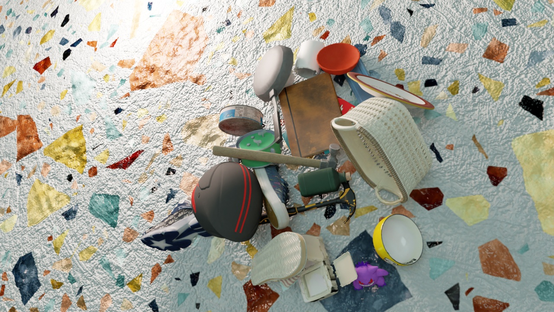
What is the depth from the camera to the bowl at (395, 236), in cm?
92.3
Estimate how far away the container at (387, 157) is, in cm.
93.4
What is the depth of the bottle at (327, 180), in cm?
101.9
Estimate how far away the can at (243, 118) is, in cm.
116.9
